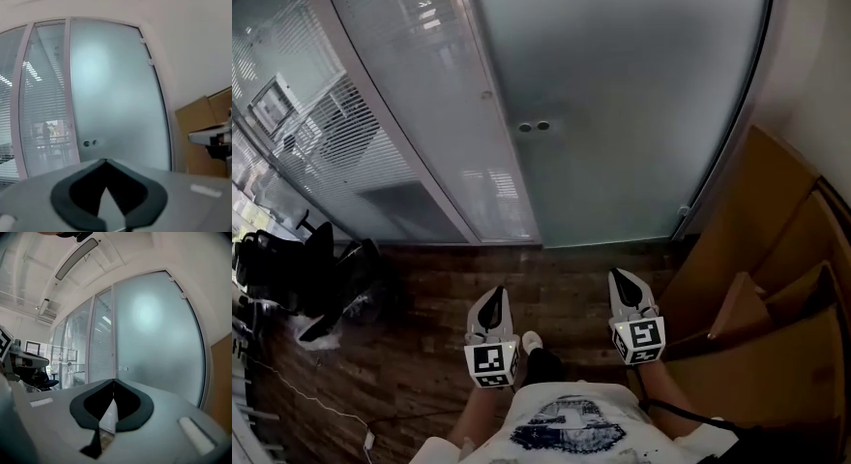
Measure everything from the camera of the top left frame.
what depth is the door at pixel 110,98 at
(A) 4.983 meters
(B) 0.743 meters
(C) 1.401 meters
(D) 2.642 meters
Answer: (B) 0.743 meters
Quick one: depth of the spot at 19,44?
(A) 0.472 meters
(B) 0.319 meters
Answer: (A) 0.472 meters
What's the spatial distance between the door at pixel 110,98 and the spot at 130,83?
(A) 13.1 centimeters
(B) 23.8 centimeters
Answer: (B) 23.8 centimeters
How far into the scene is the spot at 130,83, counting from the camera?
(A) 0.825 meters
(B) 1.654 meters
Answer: (A) 0.825 meters
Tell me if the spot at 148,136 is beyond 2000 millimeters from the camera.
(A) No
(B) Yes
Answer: (A) No
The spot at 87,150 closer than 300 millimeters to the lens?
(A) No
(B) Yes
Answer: (A) No
